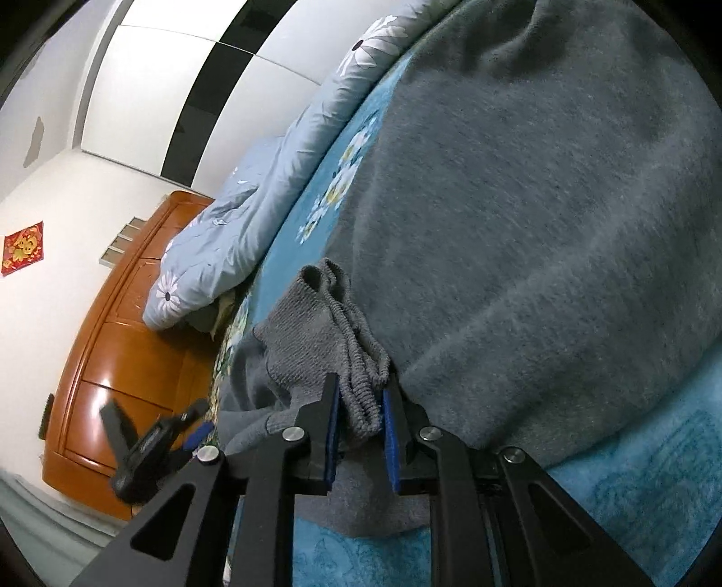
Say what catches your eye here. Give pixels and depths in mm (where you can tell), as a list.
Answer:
- sweatshirt [542,226]: 69 mm
- orange wooden headboard [118,361]

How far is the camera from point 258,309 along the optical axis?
52.8 cm

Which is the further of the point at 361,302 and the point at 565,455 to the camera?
the point at 361,302

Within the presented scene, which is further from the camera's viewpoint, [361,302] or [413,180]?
[361,302]

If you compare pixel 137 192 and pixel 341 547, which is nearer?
pixel 341 547

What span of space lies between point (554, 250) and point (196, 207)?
1.773 metres

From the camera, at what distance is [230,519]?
0.175 ft

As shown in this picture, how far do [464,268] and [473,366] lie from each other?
0.114 feet

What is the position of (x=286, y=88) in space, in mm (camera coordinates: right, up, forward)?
(-449, 1354, 1240)

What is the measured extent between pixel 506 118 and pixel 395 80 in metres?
0.379

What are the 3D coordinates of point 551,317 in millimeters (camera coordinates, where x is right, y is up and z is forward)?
(51, -2, 61)

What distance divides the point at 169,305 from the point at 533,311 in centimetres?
94.1

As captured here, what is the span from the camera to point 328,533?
13.2 cm

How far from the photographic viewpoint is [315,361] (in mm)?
134

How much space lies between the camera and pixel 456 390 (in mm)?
88

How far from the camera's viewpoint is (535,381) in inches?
2.59

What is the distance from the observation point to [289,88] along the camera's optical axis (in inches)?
48.96

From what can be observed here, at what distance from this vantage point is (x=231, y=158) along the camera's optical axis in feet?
5.014
